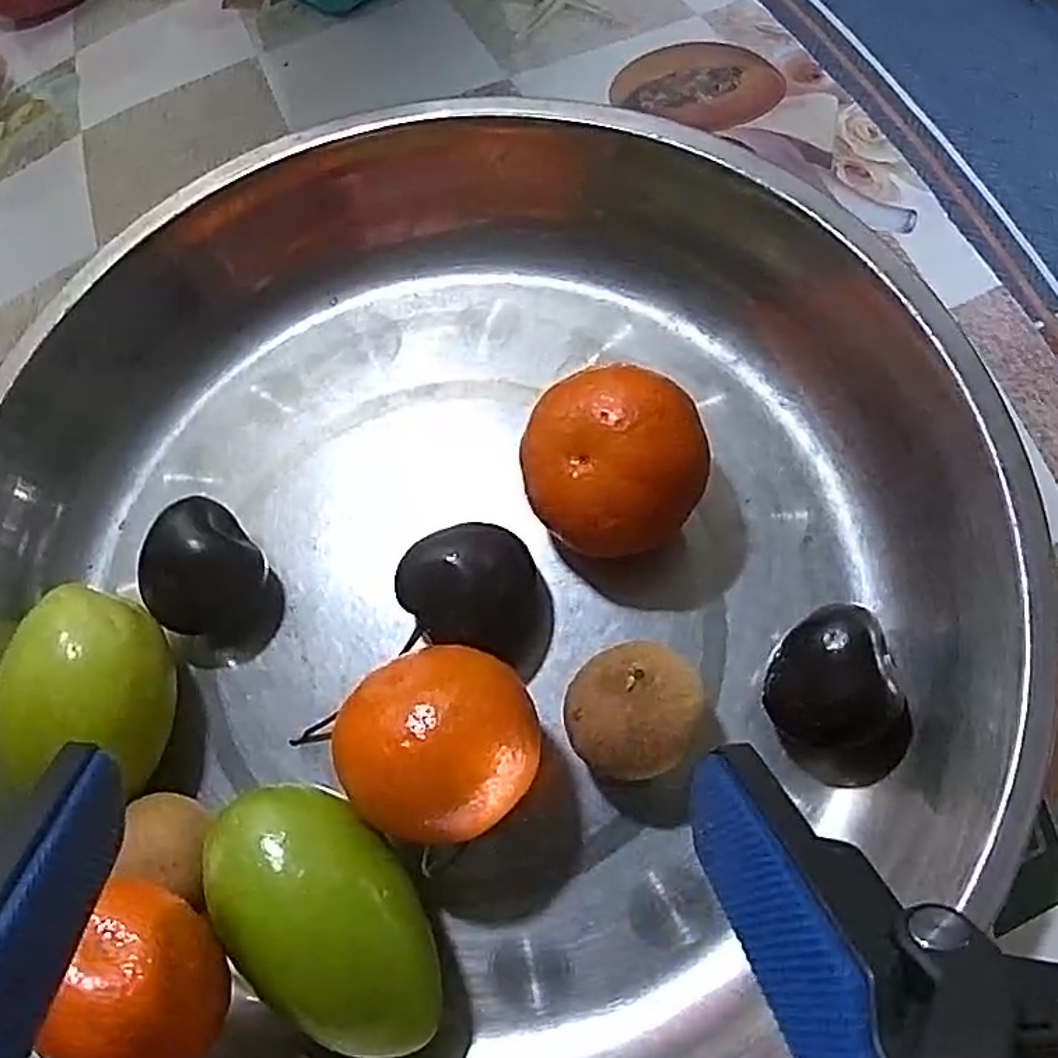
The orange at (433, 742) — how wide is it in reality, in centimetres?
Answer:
Approx. 3.5 centimetres.
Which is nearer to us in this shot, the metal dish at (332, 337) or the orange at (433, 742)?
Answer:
The orange.
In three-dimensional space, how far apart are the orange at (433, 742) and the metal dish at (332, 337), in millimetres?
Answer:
Approx. 109 millimetres.
